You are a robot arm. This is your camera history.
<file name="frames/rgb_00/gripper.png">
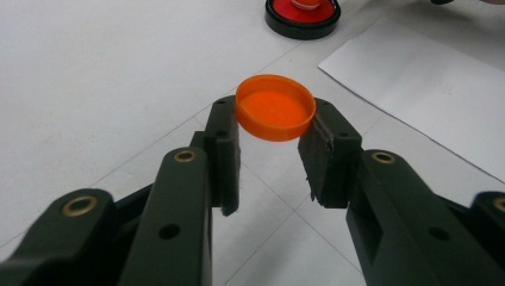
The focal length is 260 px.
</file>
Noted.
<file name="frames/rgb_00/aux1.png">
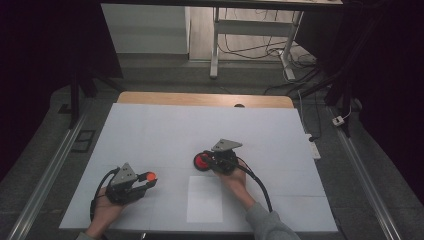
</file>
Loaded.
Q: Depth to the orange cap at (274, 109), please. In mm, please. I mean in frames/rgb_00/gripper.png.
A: Somewhere near 106 mm.
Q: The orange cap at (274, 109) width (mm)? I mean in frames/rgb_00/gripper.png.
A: Just about 31 mm.
